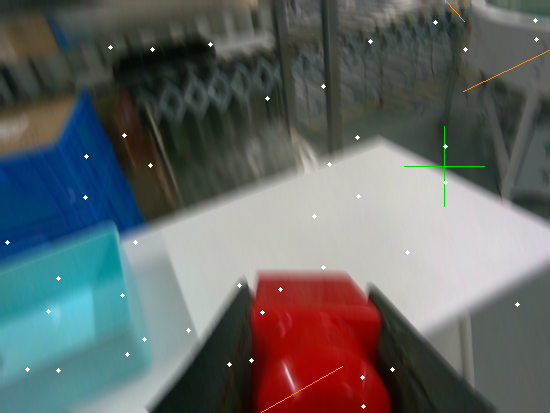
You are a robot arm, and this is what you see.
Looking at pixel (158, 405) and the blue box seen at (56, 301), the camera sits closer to pixel (158, 405).
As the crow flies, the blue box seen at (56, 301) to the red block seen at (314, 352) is sixty-eight centimetres.
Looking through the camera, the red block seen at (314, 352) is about seven centimetres away.
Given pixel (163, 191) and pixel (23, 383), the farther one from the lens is pixel (163, 191).
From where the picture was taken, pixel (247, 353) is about eight centimetres away.
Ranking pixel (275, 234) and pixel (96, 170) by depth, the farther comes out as pixel (96, 170).
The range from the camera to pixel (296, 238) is sixty-eight centimetres.
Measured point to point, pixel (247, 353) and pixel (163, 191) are one hundred twenty-three centimetres apart.
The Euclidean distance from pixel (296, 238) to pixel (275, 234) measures four centimetres.
